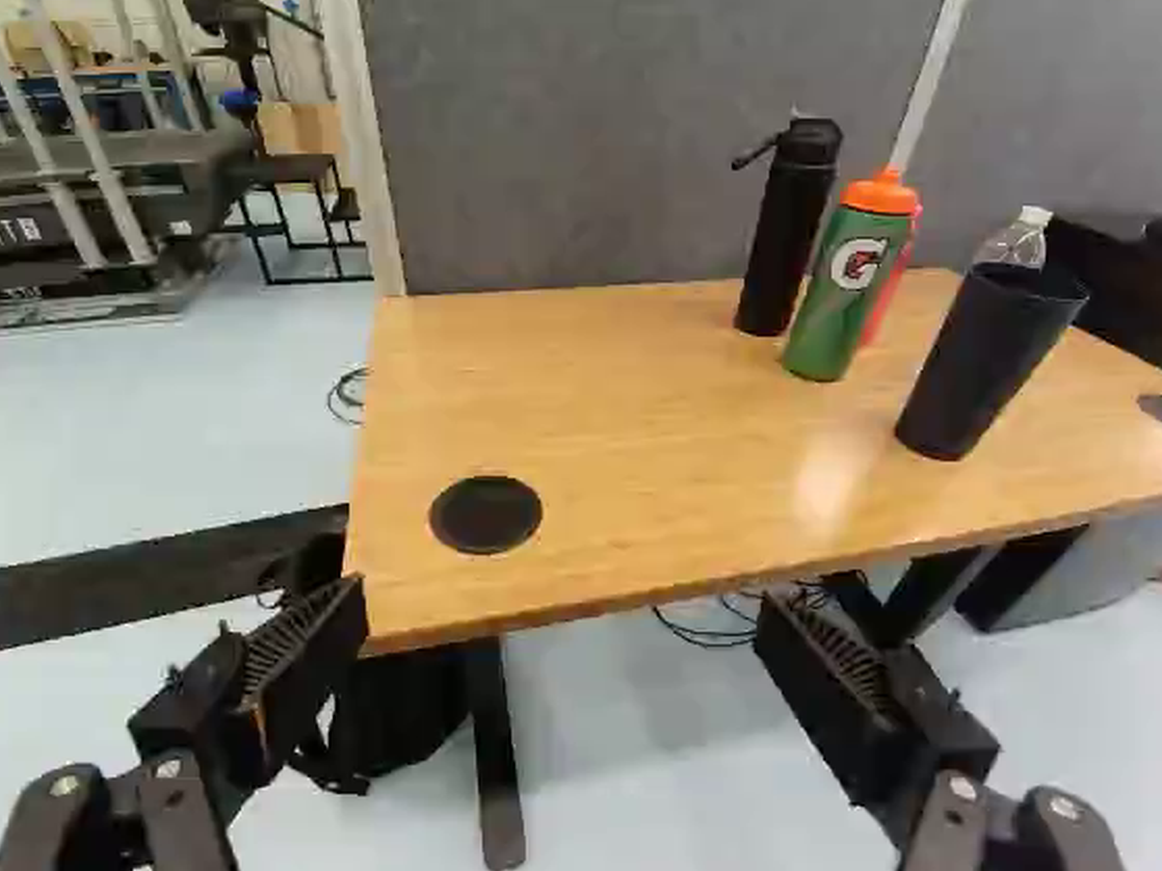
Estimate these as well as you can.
**teleop here, will the round black disc fit between the pads at 20 cm open? (yes/no)**
yes

**Which one is closer to the lens, the black tumbler or the green bottle at pixel (836, 298), in this image?**
the black tumbler

**What is the distance between the camera and the pale wooden tabletop? Give it in centimetres.**
approx. 52.7 cm

**How far does the camera sit from the black bottle at pixel (788, 235)? Give it in centimetres.**
approx. 61.8 cm

**how far away is the round black disc from the camera in this shot
Give it in centimetres.**
approx. 41.4 cm

